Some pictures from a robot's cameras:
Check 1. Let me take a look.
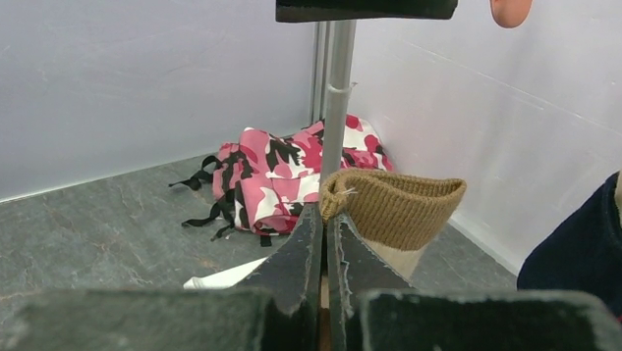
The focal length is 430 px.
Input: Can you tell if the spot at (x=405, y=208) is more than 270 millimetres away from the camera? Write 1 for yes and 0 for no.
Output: 0
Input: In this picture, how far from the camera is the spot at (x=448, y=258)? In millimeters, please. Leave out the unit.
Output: 616
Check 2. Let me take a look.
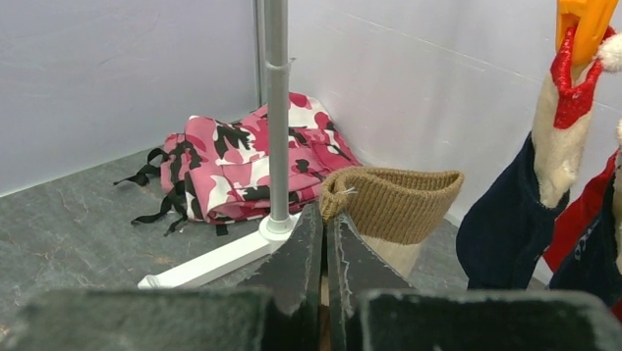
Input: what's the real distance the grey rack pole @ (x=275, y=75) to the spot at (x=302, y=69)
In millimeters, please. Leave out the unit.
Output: 420
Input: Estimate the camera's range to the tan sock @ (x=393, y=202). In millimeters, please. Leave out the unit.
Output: 146
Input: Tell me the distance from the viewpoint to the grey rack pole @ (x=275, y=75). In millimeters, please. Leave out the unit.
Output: 446
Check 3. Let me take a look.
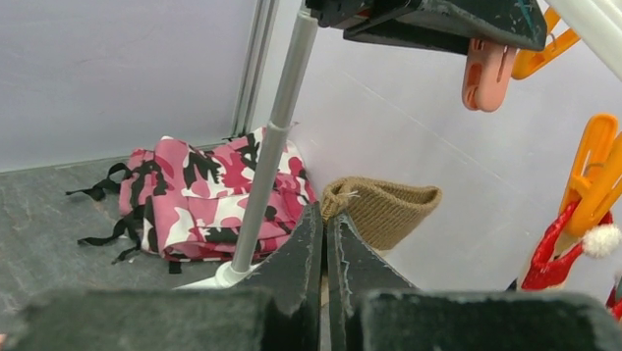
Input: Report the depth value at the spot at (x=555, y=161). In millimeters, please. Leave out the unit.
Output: 484
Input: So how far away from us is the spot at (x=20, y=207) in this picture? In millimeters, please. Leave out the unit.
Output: 602
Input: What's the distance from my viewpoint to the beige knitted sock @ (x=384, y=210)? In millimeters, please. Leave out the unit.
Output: 147
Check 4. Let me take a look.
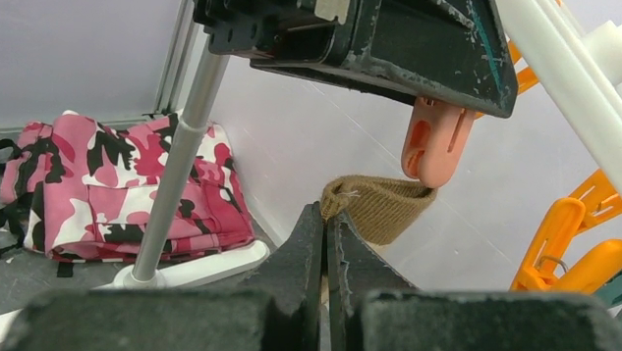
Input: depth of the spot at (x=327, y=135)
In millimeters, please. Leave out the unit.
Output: 618
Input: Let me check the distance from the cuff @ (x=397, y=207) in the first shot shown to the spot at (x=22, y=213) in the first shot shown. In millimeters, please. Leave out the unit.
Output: 684
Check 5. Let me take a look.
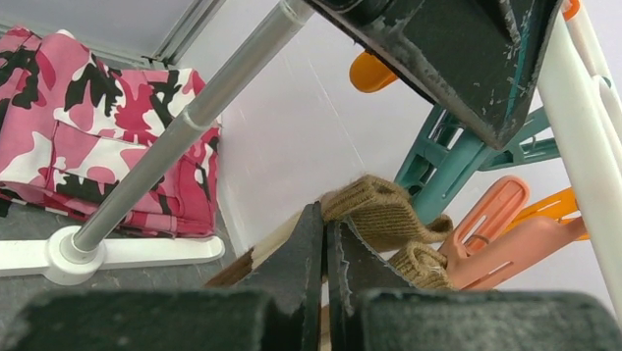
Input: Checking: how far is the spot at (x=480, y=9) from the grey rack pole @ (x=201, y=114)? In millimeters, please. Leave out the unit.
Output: 261
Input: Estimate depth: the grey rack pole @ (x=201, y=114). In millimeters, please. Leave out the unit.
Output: 320
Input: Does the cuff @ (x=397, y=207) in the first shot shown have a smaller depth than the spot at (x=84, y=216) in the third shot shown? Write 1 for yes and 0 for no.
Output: 1
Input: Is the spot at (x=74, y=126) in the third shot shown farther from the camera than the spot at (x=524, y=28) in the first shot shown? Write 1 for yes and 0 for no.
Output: 1
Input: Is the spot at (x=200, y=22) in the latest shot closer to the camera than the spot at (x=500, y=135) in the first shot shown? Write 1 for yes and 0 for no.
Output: 0
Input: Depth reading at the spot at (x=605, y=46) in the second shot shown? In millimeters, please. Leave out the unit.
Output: 159
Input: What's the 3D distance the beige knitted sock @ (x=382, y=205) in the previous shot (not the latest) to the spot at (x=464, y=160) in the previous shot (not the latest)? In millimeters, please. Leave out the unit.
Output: 375
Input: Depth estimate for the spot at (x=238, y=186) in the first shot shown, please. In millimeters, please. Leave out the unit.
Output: 679
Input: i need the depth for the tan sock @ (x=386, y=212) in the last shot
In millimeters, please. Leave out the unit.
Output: 125
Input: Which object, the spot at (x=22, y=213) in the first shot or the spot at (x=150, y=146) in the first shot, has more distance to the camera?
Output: spot at (x=150, y=146) in the first shot
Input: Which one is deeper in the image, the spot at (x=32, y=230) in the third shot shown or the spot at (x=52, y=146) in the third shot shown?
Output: spot at (x=52, y=146) in the third shot shown
